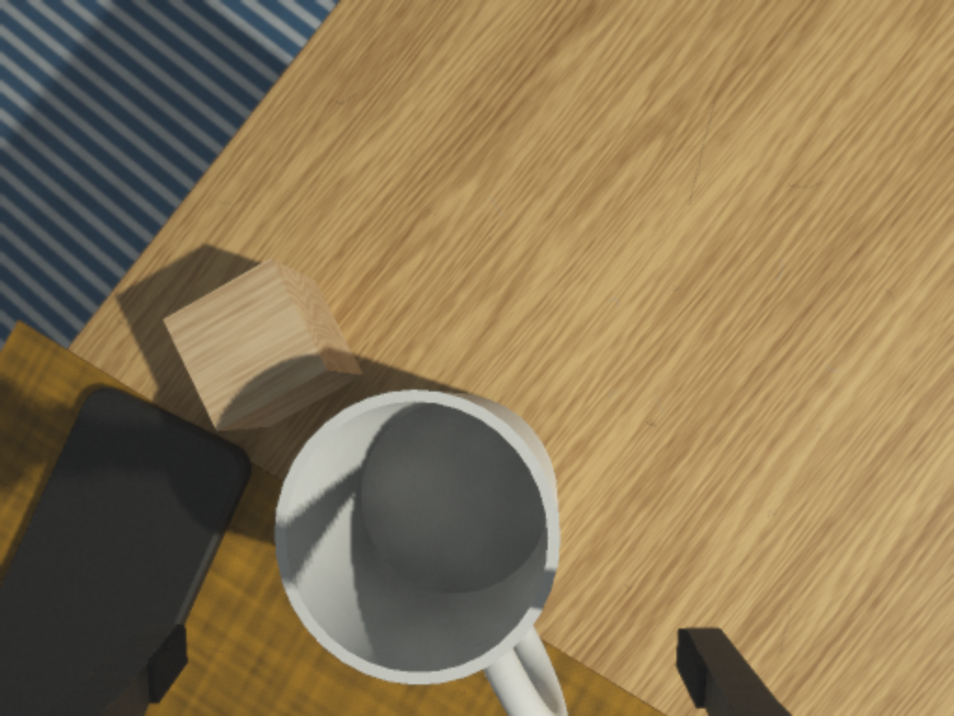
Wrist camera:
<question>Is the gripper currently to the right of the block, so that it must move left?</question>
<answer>Yep.</answer>
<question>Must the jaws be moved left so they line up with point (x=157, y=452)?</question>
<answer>Yep.</answer>
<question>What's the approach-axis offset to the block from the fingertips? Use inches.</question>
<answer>Around 3.1 inches forward.</answer>
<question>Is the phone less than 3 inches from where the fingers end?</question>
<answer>Nope.</answer>
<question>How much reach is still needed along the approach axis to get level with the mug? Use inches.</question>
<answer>3.7 inches ahead.</answer>
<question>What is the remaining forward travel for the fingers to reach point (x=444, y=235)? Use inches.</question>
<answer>Around 4.9 inches forward.</answer>
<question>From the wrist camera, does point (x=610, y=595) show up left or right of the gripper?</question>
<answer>Looks like right.</answer>
